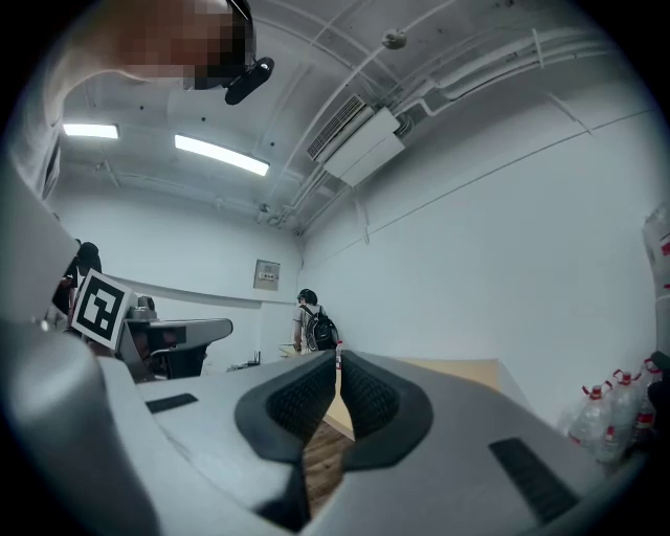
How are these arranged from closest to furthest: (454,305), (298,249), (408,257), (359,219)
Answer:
(454,305) → (408,257) → (359,219) → (298,249)

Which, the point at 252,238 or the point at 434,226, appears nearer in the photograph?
the point at 434,226

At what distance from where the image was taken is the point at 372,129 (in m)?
1.305

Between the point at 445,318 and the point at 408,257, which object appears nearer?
the point at 445,318

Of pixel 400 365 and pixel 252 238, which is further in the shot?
pixel 252 238

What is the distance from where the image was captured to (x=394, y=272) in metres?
1.598

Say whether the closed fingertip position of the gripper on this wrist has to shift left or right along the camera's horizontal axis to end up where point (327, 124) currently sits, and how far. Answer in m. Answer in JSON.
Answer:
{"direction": "left", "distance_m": 0.099}

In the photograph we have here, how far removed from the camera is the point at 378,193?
2006mm

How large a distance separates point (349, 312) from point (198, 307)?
246.2 cm

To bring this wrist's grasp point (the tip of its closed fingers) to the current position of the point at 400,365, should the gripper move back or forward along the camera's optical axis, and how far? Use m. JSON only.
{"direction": "back", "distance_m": 0.025}

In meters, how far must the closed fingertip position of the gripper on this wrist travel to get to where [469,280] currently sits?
1.382

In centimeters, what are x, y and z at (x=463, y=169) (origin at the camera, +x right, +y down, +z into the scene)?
(120.7, -97.4, 111.4)

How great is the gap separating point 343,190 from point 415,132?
134.2cm

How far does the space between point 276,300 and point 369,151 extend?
9.341 feet

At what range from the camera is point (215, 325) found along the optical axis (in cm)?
16.9

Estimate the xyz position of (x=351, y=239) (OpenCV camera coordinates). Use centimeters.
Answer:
(20.9, -45.9, 225.2)

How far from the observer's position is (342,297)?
215.9cm

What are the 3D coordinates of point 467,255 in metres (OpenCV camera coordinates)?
(1.047, -0.120, 1.055)

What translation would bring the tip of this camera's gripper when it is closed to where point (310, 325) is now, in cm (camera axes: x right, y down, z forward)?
(-27.5, 52.6, 152.2)

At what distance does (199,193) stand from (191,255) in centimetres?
114.4

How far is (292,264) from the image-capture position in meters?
3.302

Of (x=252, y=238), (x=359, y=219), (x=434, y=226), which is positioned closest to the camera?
(x=434, y=226)

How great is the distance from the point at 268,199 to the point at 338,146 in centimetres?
153.5

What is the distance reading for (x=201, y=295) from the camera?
2.173 metres

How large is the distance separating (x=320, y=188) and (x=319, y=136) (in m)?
1.058

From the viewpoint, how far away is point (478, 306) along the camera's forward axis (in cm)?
92.9

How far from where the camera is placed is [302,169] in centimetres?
226.8
